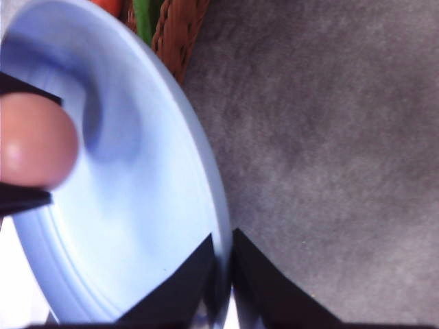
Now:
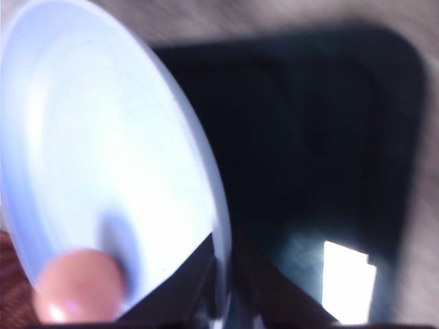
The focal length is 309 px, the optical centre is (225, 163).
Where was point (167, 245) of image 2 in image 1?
out of view
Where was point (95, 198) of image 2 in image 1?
out of view
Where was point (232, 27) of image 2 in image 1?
out of view
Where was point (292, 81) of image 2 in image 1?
out of view
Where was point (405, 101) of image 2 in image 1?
out of view
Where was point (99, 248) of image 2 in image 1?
out of view
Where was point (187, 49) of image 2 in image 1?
out of view
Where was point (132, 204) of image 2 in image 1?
out of view
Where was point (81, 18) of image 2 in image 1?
out of view
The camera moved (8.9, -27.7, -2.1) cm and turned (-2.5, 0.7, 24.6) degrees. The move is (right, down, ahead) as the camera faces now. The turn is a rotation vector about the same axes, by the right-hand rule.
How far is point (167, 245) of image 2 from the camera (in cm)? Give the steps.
Match in image 1: out of view, so can't triangulate
Estimated depth ≈ 14.6 cm
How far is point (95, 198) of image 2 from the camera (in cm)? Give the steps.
Match in image 1: out of view, so can't triangulate
Estimated depth ≈ 18.4 cm
